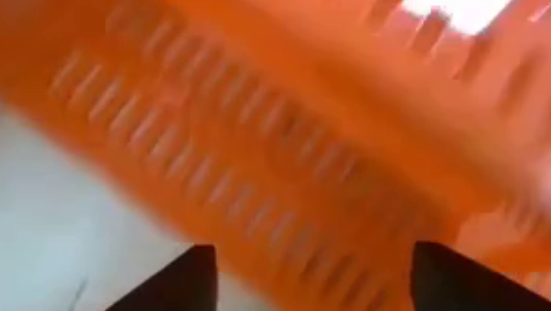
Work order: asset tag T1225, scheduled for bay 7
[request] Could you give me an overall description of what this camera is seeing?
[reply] This is a blurry close-up dominated by an orange, slotted object that looks like a plastic basket, running diagonally across the view. A pale surface shows at the lower left, and two dark gripper fingers poke in from the bottom edge. A bright white patch appears near the top right.
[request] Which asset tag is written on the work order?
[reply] The asset tag on the work order is T1225.
[request] Give an estimate of the distance between the spot at pixel (87,184) and the slotted orange plastic basket at (307,106). Report lengths in inches. Just the number.
[reply] 2.6
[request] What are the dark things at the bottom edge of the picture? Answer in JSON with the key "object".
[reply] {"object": "gripper fingers"}
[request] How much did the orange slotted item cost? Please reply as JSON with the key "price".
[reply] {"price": "can't tell from the photo"}
[request] Depth estimate for the spot at pixel (241,86), please. Report lengths in inches. Just the number.
[reply] 6.7
